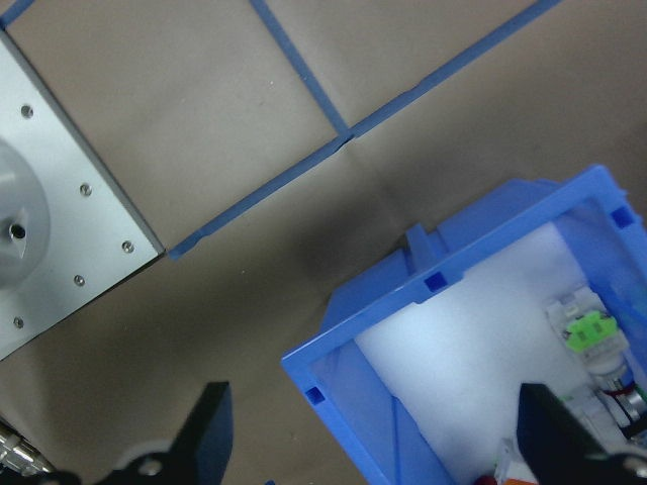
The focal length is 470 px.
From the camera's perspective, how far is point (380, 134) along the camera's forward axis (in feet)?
1.22

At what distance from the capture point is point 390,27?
1.161ft

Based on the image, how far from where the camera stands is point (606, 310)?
0.34m

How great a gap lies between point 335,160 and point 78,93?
22.5 cm

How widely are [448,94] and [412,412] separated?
0.26m

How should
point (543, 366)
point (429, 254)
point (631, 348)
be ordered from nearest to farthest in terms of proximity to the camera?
1. point (429, 254)
2. point (631, 348)
3. point (543, 366)

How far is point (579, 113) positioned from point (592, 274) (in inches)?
4.77

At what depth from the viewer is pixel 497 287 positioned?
36.5 cm

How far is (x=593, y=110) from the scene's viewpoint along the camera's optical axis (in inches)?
13.70

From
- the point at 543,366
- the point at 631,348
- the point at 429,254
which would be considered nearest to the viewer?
the point at 429,254

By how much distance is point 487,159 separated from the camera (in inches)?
14.35

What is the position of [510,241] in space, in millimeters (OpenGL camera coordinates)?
(96, 1, -246)

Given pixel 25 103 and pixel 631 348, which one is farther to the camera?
pixel 25 103

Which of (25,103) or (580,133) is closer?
(580,133)

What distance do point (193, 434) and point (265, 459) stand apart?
36.9cm

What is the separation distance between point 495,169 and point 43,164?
1.244 ft

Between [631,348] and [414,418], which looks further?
[414,418]

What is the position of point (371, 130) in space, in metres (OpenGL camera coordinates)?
(0.035, 0.089, -0.371)

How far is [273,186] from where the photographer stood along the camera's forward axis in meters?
0.39

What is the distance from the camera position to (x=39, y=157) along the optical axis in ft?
1.32

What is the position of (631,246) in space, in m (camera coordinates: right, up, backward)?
(0.152, -0.002, -0.233)

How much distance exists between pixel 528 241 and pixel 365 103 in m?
0.17

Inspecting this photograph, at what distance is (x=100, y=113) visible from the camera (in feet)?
1.30
